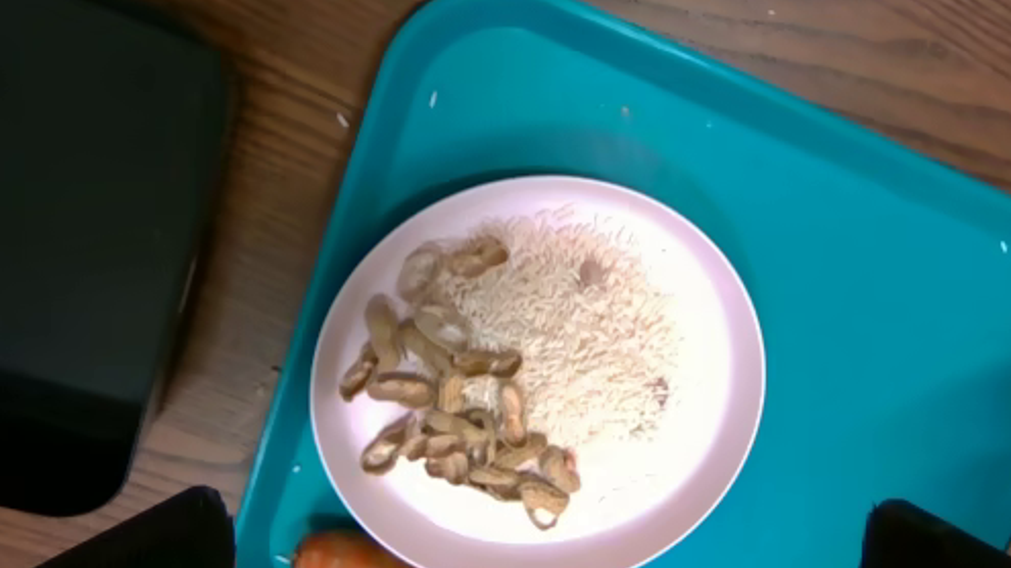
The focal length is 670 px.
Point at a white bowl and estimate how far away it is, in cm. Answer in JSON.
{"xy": [462, 534], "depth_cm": 29.7}
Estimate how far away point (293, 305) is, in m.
0.271
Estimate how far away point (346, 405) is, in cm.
27.3
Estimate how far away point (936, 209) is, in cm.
29.0
